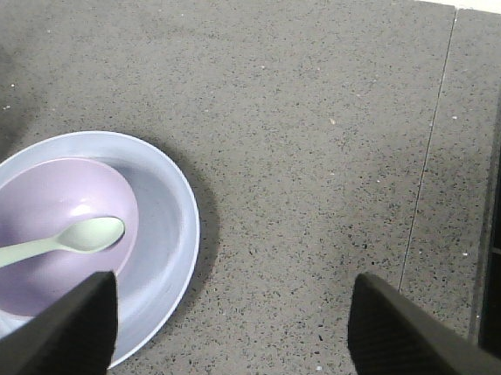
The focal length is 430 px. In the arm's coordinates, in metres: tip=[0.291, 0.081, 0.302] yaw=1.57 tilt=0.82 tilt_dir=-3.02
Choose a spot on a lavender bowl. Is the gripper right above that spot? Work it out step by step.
Lavender bowl: pixel (59, 192)
Spot straight below the gripper: (268, 364)
Offset right in the picture ≈ -0.184 m
Offset up in the picture ≈ 0.142 m
Picture right, in the arm's axes = (cos(yaw), sin(yaw)) = (cos(1.57), sin(1.57)) = (0.001, 1.000)
Picture up, in the arm's axes = (-sin(yaw), cos(yaw)) = (-1.000, 0.001)
Move = offset right × picture right + offset up × picture up = -0.184 × (0.001, 1.000) + 0.142 × (-1.000, 0.001) = (-0.142, -0.184) m
New position = tip + move = (0.291, 0.081) + (-0.142, -0.184) = (0.149, -0.103) m
Distance to move = √((-0.142)² + (-0.184)²) = 0.232 m
Lined up (within 0.02 m)? 0.232 ≥ 0.02, so no
